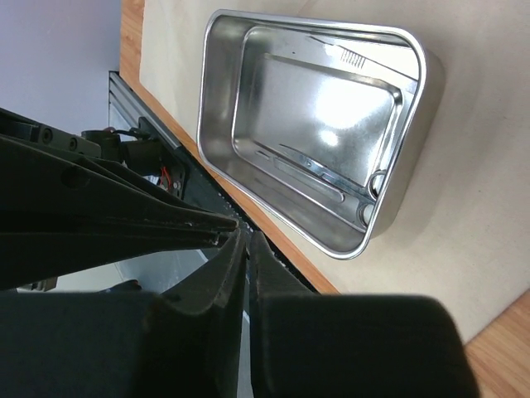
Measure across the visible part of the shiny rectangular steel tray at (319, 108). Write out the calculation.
Actual size ≈ 15.8 cm
Edges: (306, 238), (328, 22)
Size in pixels = √((328 − 306)² + (238 − 22)²) = 217 px
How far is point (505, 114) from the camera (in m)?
0.183
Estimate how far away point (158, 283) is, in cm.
70.7
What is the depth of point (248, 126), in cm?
36.9
